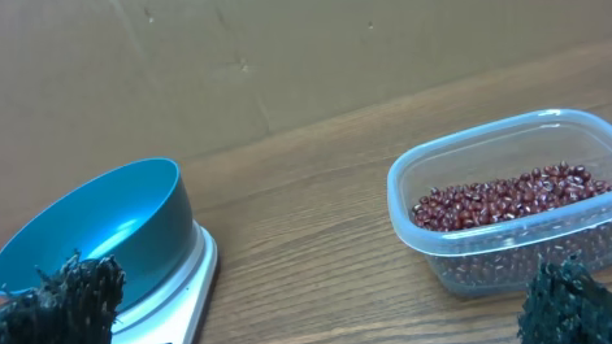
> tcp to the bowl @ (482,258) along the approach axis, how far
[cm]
About 13.0 centimeters.
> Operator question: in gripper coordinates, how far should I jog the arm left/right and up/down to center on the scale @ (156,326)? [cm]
13.9 centimeters left; 21.5 centimeters down.
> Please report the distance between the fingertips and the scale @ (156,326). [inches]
About 12.0 inches.
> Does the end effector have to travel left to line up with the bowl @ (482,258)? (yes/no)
No.
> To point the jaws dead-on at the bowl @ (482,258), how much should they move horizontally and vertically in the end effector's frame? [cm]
9.4 centimeters right; 10.9 centimeters down.
